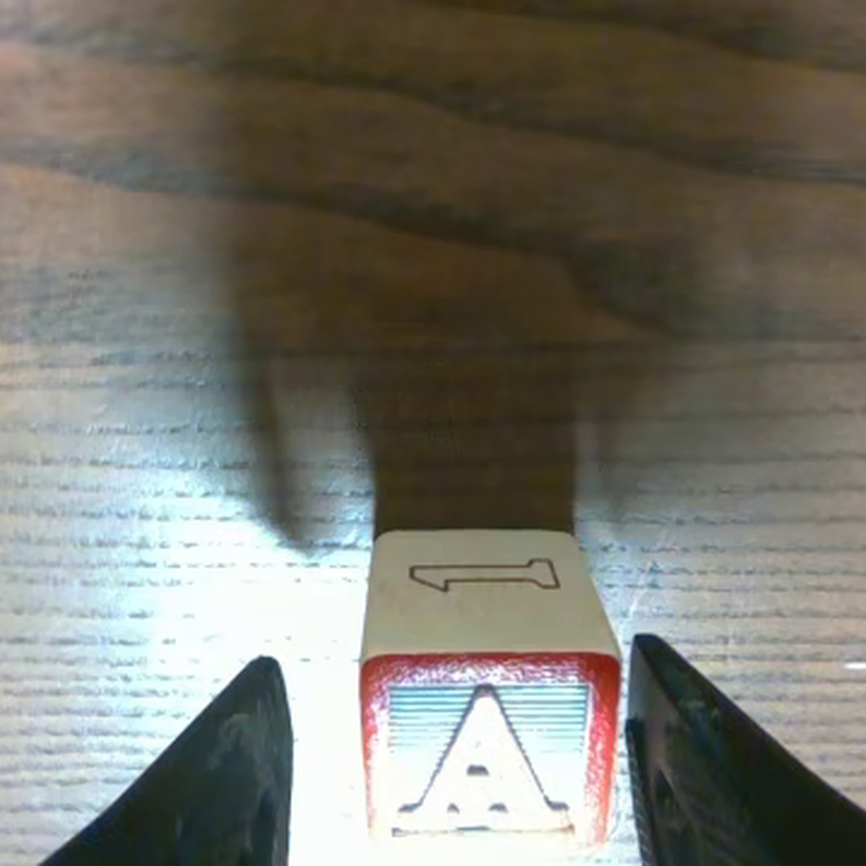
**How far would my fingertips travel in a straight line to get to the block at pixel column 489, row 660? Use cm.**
1.6

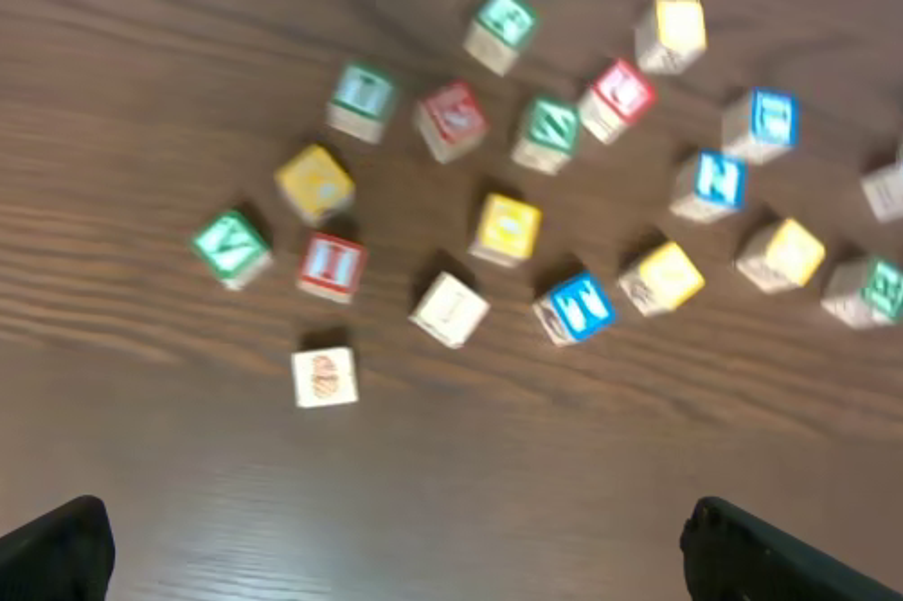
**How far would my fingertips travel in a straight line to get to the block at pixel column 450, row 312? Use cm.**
24.0

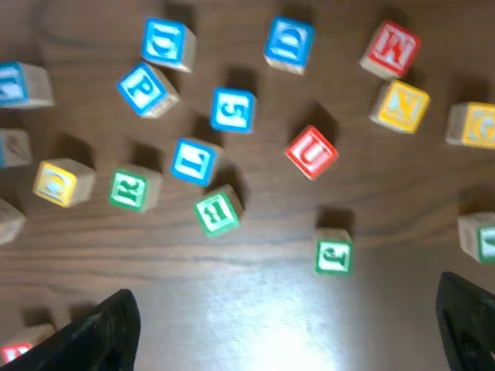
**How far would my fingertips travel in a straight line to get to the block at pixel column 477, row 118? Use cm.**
23.3

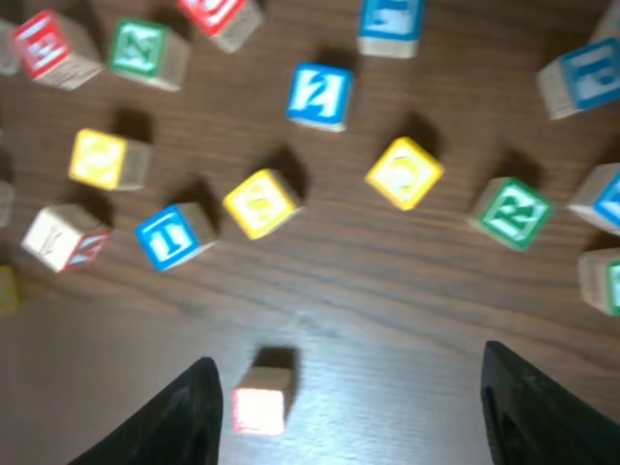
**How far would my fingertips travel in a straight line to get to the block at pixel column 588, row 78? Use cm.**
20.8

